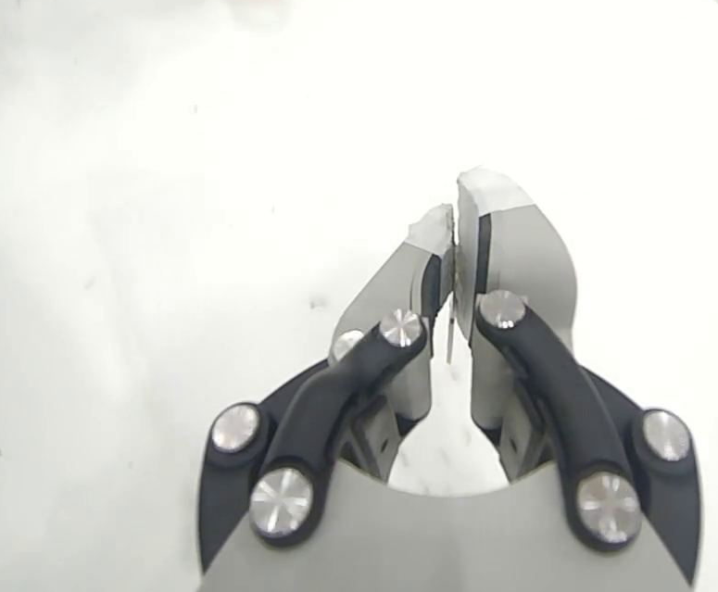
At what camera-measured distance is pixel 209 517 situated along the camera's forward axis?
75mm

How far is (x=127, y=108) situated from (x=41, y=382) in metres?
0.14

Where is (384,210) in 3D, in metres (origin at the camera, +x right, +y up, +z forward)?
(0.015, 0.046, 0.237)

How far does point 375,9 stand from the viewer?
0.909ft

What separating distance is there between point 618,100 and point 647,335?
16.8 cm

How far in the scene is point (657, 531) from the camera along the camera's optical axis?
62mm

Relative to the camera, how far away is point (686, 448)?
0.219 ft

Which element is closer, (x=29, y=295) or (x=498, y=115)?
(x=29, y=295)

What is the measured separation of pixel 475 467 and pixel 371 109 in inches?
7.78

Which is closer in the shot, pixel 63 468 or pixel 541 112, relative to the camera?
pixel 63 468

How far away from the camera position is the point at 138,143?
24.5 centimetres

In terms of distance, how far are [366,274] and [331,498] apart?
162 millimetres

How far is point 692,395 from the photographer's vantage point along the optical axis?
21.7 centimetres

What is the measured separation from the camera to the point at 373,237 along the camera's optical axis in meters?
0.23

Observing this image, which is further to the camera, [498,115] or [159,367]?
[498,115]

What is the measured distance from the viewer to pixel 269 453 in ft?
0.24

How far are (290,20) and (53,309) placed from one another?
21.1cm

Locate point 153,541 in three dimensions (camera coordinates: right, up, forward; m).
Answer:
(-0.078, -0.094, 0.201)

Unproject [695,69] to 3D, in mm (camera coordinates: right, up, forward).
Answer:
(270, 177, 287)

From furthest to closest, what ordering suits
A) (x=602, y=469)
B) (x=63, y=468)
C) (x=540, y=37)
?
(x=540, y=37) → (x=63, y=468) → (x=602, y=469)

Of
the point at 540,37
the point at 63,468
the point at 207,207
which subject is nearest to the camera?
the point at 63,468

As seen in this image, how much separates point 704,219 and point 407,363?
27.4cm

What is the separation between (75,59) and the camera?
25.7 centimetres
